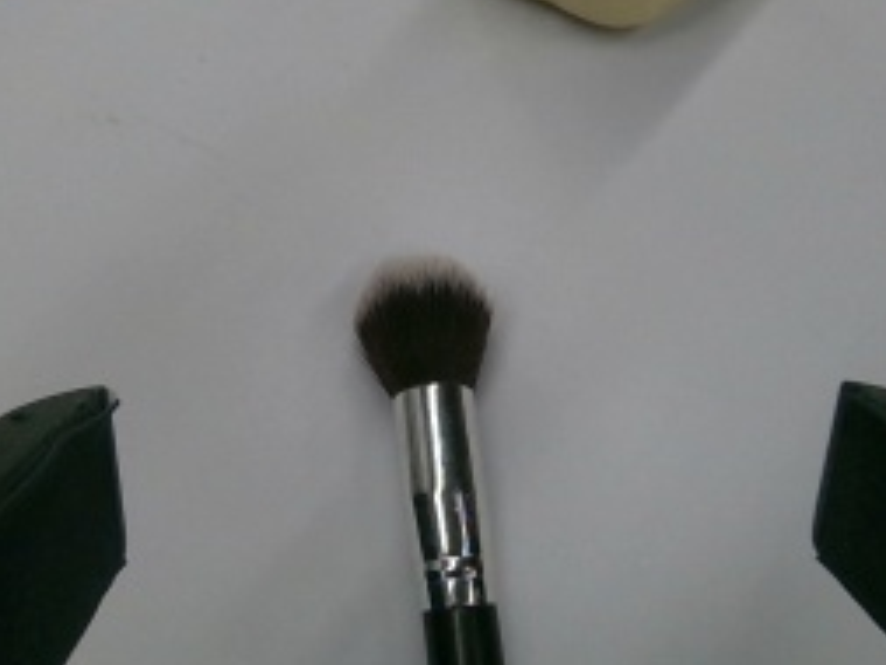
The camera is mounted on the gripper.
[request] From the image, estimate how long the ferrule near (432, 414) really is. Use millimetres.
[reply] It measures roughly 49mm.
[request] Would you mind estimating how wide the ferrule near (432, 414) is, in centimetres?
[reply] Maybe 1.5cm.
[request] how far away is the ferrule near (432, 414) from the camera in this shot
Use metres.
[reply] 0.177m, roughly.
